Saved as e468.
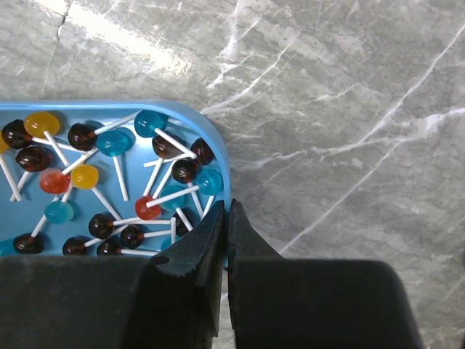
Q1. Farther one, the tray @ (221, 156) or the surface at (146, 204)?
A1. the surface at (146, 204)

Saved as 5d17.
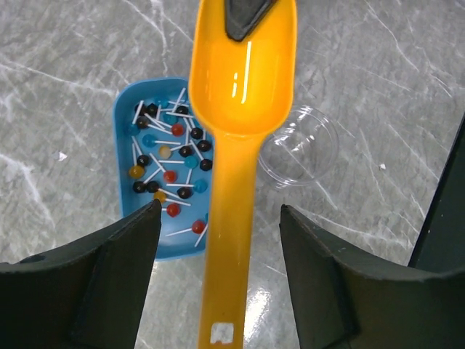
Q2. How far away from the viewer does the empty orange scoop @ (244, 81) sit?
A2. 177 mm

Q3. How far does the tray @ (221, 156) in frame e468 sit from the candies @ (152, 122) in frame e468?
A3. 45 mm

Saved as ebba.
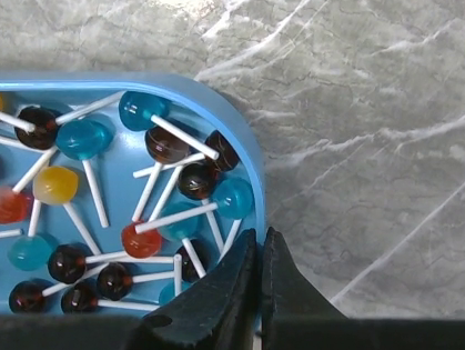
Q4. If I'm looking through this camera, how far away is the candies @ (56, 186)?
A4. 171 mm

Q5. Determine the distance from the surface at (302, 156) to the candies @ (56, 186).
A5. 95 mm

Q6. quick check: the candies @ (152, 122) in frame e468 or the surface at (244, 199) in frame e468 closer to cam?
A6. the candies @ (152, 122) in frame e468

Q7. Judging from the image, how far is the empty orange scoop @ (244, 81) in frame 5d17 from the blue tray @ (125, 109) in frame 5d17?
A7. 187 mm

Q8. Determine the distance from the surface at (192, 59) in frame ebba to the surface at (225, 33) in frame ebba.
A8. 16 mm

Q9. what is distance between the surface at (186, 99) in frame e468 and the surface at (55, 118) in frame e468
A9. 74 mm

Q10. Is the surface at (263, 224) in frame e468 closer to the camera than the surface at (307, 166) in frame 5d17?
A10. yes

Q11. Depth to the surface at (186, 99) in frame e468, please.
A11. 174 mm

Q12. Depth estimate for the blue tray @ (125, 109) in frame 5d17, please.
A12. 315 mm

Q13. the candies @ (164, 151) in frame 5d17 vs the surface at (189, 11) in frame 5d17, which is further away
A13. the surface at (189, 11) in frame 5d17

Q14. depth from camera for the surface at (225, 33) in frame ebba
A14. 164 mm

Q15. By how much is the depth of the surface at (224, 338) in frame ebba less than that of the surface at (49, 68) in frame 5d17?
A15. 274 mm

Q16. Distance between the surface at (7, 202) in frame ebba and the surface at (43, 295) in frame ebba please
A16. 41 mm

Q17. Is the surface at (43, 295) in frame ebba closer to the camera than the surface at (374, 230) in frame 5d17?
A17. yes

